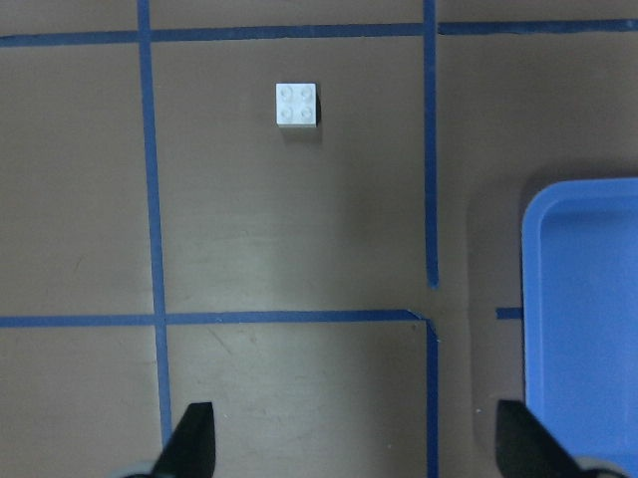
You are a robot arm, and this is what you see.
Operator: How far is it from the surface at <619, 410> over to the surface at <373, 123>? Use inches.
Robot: 13.3
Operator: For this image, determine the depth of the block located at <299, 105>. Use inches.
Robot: 14.8
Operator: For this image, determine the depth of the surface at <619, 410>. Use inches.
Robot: 16.2
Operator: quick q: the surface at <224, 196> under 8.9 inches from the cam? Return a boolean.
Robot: False
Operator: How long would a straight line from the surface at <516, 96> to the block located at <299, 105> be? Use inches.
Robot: 7.3
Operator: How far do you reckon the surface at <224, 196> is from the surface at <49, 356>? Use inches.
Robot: 8.6
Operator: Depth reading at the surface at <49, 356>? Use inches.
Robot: 16.6
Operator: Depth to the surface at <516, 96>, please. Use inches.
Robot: 15.5
